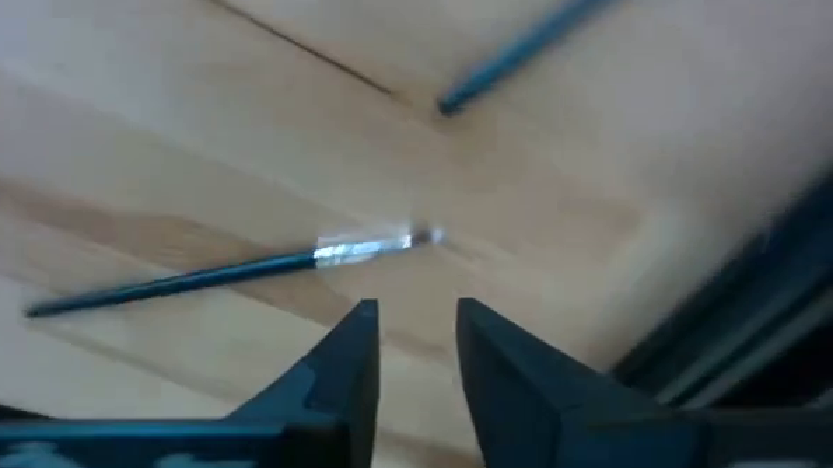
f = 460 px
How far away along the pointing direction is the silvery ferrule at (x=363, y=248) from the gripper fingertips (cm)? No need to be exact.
5
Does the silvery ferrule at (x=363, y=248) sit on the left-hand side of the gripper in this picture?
yes
